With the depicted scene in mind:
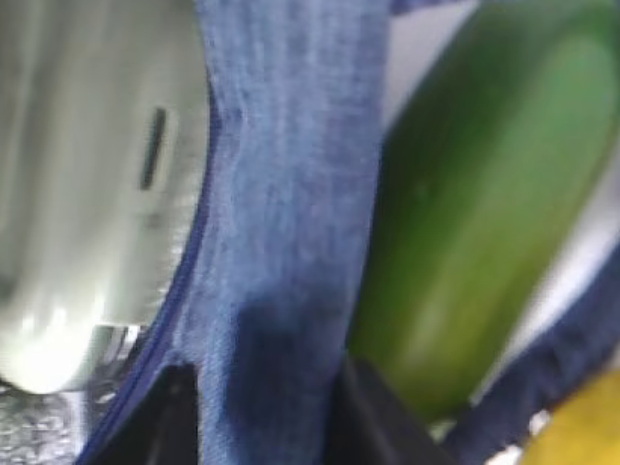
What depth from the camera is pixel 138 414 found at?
0.095m

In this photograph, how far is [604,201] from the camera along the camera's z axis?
18.1 cm

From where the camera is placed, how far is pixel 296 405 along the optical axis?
0.121 m

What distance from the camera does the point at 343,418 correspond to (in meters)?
0.103

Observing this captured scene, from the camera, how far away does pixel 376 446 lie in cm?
8.9

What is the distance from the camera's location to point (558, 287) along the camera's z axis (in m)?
0.190
